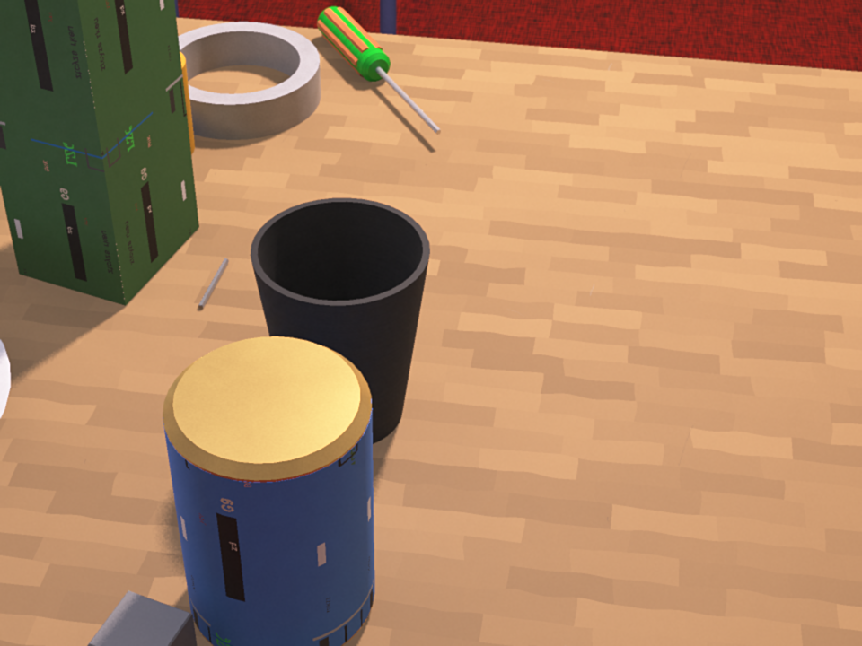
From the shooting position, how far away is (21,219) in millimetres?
708

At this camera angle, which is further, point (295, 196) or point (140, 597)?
point (295, 196)

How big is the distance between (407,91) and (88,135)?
27.3 centimetres

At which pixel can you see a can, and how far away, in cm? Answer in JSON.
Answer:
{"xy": [274, 493], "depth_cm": 48.4}

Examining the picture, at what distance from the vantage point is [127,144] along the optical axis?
2.222 feet

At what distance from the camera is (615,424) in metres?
0.656

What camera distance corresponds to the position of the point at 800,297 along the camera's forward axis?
2.395 feet

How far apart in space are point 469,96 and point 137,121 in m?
0.260

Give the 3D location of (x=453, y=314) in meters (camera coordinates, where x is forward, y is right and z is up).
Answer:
(0.716, 0.011, 0.004)

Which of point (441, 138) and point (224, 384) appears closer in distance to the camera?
point (224, 384)

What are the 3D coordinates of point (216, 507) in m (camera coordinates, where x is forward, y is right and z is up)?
(0.493, -0.074, -0.064)

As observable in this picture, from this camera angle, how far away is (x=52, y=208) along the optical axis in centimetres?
69.4

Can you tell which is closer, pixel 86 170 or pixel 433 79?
pixel 86 170

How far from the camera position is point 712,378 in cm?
68.2

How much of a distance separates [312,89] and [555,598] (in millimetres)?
390

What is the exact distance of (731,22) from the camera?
272.5 centimetres

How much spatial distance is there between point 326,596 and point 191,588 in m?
0.054

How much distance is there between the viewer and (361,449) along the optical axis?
1.644 ft
